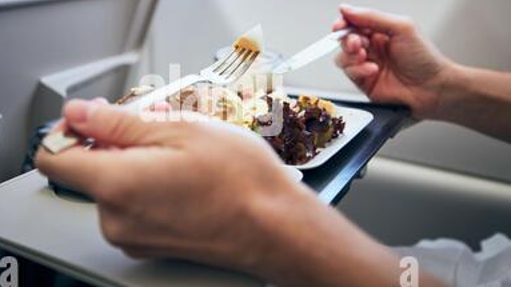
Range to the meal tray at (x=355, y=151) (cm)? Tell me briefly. 62.8 cm.
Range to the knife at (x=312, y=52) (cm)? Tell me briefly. Maybe 68.3 cm.
